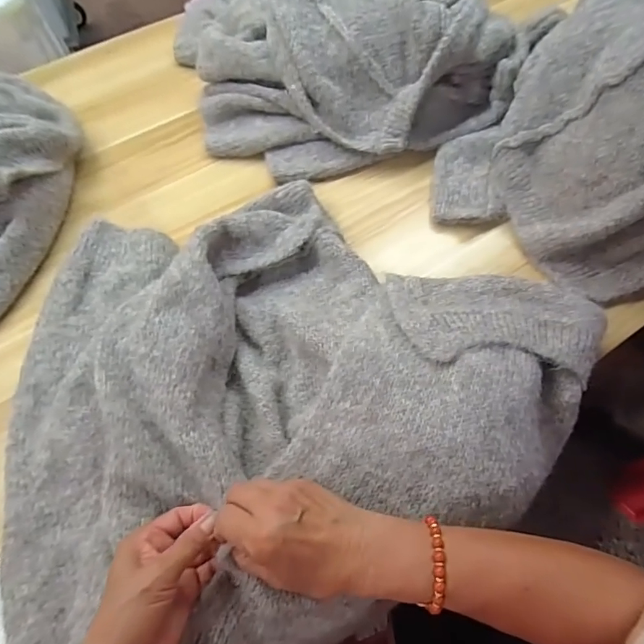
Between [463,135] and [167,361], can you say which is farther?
[463,135]

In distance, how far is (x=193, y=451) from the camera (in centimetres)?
40.1

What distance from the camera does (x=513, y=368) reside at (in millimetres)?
389

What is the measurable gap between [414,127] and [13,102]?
62.3 cm

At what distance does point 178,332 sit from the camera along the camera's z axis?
448 millimetres

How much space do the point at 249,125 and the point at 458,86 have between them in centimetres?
31.4

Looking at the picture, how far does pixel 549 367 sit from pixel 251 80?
579 mm

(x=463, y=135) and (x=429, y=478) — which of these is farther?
(x=463, y=135)

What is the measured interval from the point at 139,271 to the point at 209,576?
34.4cm

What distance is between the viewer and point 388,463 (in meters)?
0.375

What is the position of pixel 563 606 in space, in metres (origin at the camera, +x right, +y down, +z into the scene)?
(0.163, 0.192, 0.281)

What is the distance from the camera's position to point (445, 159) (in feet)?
1.958

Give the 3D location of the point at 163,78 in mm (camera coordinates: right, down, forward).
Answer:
(-286, -448, 848)

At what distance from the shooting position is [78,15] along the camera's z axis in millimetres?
2228

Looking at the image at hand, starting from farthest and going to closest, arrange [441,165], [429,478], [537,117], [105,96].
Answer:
[105,96] → [441,165] → [537,117] → [429,478]

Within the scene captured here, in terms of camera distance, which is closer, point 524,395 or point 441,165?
point 524,395

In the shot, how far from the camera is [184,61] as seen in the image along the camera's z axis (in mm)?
805

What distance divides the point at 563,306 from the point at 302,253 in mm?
305

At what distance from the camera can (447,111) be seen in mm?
612

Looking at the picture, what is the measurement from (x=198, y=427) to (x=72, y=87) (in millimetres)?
724

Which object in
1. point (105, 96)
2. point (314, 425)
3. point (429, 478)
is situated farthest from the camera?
point (105, 96)

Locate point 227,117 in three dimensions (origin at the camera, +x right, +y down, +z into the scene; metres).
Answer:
(-0.141, -0.314, 0.698)

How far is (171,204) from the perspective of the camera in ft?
2.167
